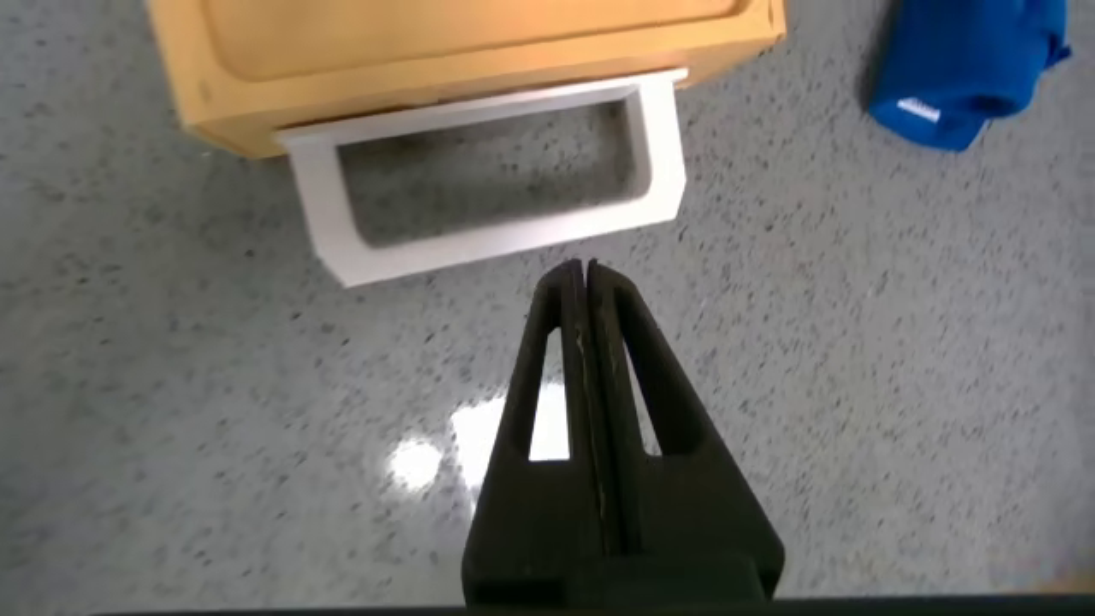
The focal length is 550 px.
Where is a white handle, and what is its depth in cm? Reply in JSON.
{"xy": [363, 264], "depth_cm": 20.0}
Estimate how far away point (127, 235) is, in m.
0.219
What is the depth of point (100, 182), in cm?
21.5
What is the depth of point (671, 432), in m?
0.087
